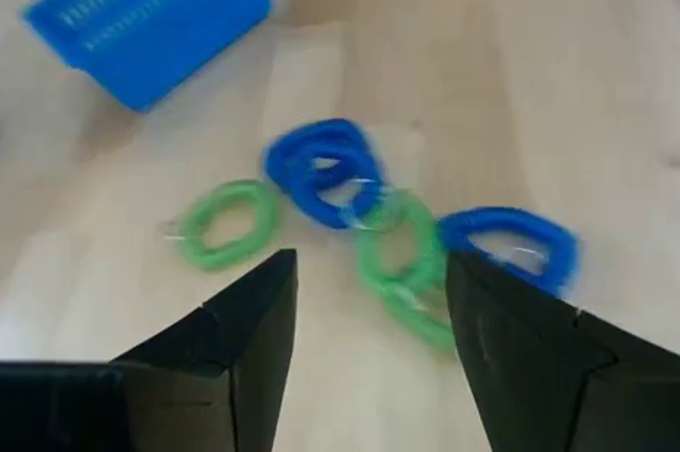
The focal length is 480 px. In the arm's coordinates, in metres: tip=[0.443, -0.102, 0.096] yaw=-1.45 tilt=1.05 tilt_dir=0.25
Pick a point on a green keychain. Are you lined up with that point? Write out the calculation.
Green keychain: pixel (218, 259)
Spot straight below the gripper: (401, 397)
Offset right in the image ≈ -0.082 m
Offset up in the image ≈ 0.069 m
Image right, in the arm's axes = (cos(yaw), sin(yaw)) = (cos(-1.45), sin(-1.45)) = (0.121, -0.993)
Image up, in the arm's axes = (-sin(yaw), cos(yaw)) = (0.993, 0.121)
Move = offset right * image right + offset up * image up = -0.082 * (0.121, -0.993) + 0.069 * (0.993, 0.121) = (0.059, 0.090) m
Target = tip + move = (0.443, -0.102) + (0.059, 0.090) = (0.502, -0.012) m
Distance to move = sqrt(0.059^2 + 0.090^2) = 0.108 m
Lined up (within 0.02 m)? 0.108 >= 0.02, so no
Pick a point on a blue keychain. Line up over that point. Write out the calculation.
Blue keychain: pixel (482, 219)
Spot straight below the gripper: (401, 397)
Offset right in the image ≈ 0.045 m
Offset up in the image ≈ 0.068 m
Image right, in the arm's axes = (cos(yaw), sin(yaw)) = (cos(-1.45), sin(-1.45)) = (0.121, -0.993)
Image up, in the arm's axes = (-sin(yaw), cos(yaw)) = (0.993, 0.121)
Move = offset right * image right + offset up * image up = 0.045 * (0.121, -0.993) + 0.068 * (0.993, 0.121) = (0.073, -0.036) m
Target = tip + move = (0.443, -0.102) + (0.073, -0.036) = (0.516, -0.138) m
Distance to move = sqrt(0.073^2 + (-0.036)^2) = 0.081 m
Lined up already (within 0.02 m)? 0.081 >= 0.02, so no
